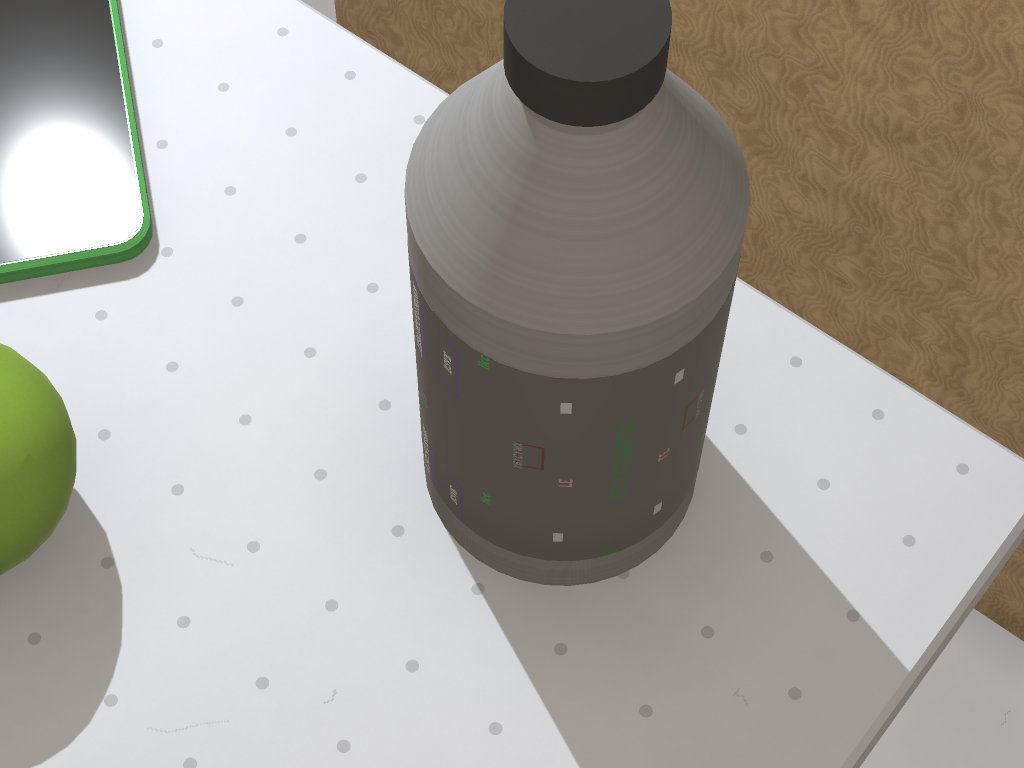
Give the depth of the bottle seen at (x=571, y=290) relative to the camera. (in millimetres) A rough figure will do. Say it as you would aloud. Three hundred seventy-two millimetres
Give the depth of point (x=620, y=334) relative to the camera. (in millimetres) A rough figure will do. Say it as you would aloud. Three hundred seventy-eight millimetres
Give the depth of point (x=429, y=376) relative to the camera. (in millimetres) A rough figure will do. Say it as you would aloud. Four hundred twenty-nine millimetres
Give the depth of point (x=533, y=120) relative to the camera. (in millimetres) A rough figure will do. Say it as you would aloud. Three hundred sixty millimetres
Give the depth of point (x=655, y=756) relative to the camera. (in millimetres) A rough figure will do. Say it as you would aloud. Four hundred sixty-one millimetres
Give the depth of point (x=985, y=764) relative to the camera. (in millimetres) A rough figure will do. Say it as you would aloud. One thousand two hundred ninety-four millimetres
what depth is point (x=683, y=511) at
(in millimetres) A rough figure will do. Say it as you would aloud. Four hundred eighty-six millimetres
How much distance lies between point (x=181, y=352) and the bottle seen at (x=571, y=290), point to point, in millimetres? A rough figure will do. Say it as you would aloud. One hundred seventy-three millimetres
